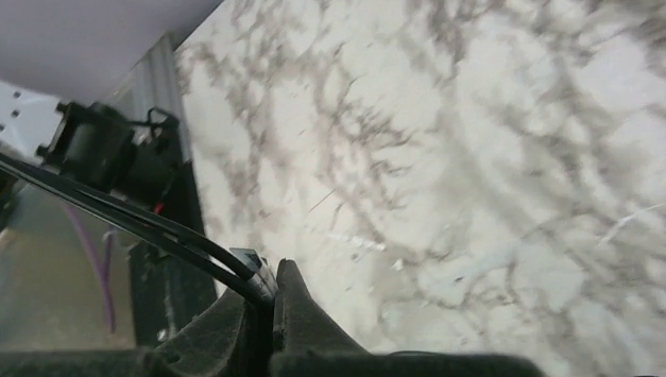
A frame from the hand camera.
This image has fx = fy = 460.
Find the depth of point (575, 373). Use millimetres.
Point (575, 373) sits about 255 millimetres away.

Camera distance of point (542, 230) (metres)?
Looks like 0.293 metres.

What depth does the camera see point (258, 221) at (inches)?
Close to 17.2 inches.

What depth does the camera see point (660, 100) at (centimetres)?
Somewhere near 28.5 centimetres.

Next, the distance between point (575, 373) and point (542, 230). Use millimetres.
That's roughly 83 millimetres.

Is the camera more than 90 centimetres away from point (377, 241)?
No

